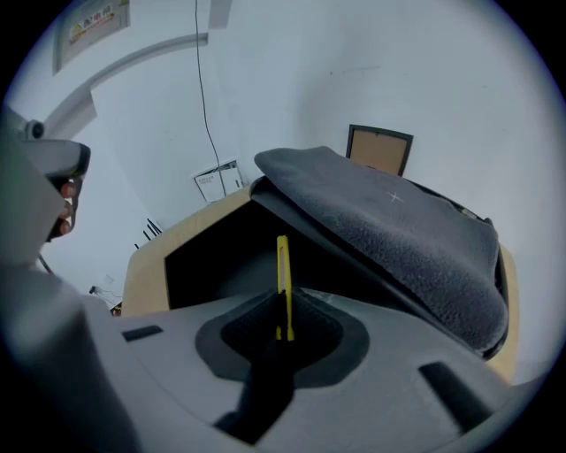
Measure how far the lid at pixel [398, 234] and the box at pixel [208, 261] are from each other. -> 184 millimeters
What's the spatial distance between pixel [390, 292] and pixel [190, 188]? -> 970 millimeters
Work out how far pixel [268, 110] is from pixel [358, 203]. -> 604 millimeters
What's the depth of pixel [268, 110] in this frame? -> 457 millimeters
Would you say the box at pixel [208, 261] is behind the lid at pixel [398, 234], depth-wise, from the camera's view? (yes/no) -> Yes
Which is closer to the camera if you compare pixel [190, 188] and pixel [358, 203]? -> Pixel [358, 203]
